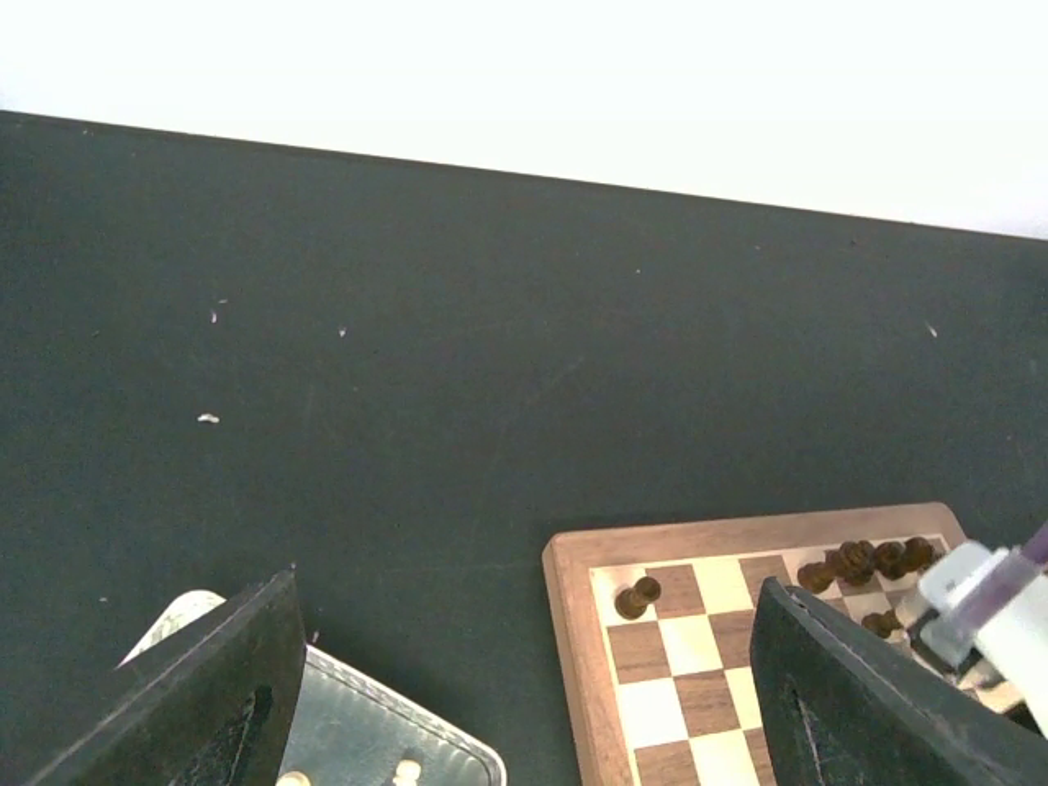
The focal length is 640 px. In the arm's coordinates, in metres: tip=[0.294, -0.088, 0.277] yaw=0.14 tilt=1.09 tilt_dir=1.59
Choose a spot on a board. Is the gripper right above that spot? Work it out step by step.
Board: pixel (660, 691)
Where the gripper would land: (413, 783)
Error right in the picture ~ 0.121 m
Error up in the picture ~ 0.043 m
Picture right, in the arm's axes = (cos(yaw), sin(yaw)) = (cos(0.14), sin(0.14)) = (0.990, 0.140)
Picture up, in the arm's axes = (-sin(yaw), cos(yaw)) = (-0.140, 0.990)
Move = error right * picture right + error up * picture up = 0.121 * (0.990, 0.140) + 0.043 * (-0.140, 0.990) = (0.114, 0.060) m
New position = tip + move = (0.294, -0.088) + (0.114, 0.060) = (0.408, -0.028) m
Length of the move = sqrt(0.114**2 + 0.060**2) = 0.129 m
Lined up (within 0.02 m)? 0.129 >= 0.02, so no
